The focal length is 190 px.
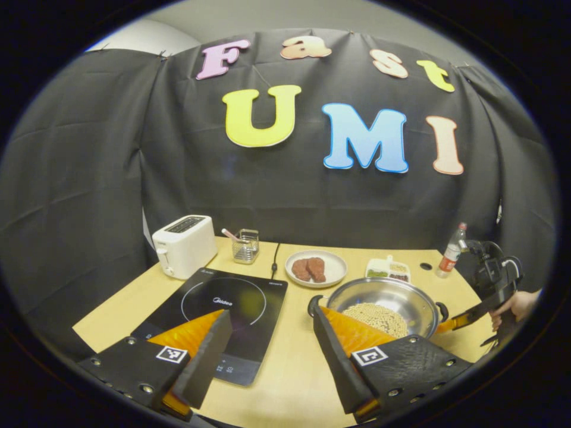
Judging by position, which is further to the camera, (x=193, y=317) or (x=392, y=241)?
(x=392, y=241)

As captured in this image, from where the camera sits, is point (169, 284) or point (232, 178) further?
point (232, 178)

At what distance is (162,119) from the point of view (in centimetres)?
75.3

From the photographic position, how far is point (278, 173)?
78.3cm

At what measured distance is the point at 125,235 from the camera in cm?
71.6

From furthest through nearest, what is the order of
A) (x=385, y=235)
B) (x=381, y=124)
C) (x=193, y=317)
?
1. (x=385, y=235)
2. (x=381, y=124)
3. (x=193, y=317)

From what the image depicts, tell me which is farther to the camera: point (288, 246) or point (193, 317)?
point (288, 246)

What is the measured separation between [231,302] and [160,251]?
0.282 meters

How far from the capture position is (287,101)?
67.6 centimetres

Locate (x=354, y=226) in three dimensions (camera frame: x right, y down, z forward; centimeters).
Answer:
(31.1, 6.0, 80.9)

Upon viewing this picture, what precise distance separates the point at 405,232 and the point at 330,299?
2.041 feet

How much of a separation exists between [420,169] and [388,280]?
58.5cm

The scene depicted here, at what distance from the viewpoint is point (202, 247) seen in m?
0.599

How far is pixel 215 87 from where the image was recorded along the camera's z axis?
681 millimetres

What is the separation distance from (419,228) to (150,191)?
145.4 cm

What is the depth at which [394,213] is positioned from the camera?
0.766 metres

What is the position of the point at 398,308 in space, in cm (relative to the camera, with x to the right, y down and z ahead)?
(32.0, 29.5, 39.9)

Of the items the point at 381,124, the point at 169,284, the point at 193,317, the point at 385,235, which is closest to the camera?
the point at 193,317

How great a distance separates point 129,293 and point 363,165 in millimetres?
1005

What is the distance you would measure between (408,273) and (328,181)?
52.6 cm

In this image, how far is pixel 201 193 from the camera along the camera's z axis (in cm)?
85.7

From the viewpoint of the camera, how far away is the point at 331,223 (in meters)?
0.819

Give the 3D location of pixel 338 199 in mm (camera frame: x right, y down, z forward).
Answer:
(224, -70, 783)
